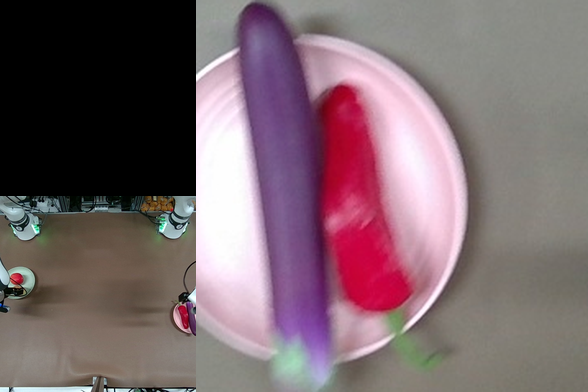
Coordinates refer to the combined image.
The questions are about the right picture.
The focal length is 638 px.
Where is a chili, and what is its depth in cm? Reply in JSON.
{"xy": [362, 220], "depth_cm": 35.3}
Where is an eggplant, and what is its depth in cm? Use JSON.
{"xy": [283, 187], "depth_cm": 34.5}
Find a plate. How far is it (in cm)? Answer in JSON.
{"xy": [201, 220], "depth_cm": 41.1}
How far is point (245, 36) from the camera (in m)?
0.334
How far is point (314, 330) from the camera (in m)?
0.360
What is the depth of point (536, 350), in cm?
40.3
